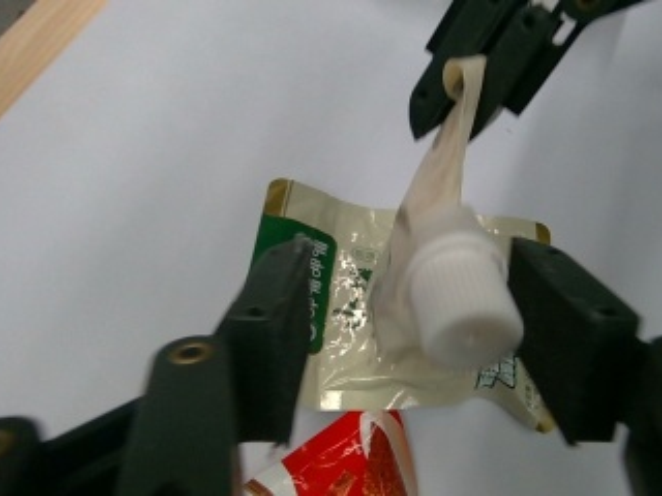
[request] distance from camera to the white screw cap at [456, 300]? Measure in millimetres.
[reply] It's 80 millimetres away.
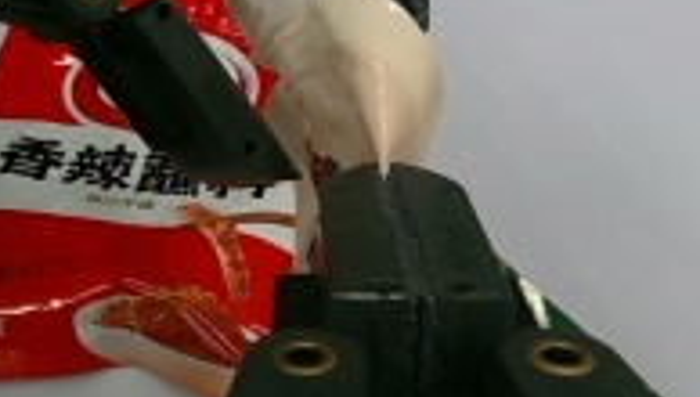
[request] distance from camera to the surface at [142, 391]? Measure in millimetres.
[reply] It's 264 millimetres away.
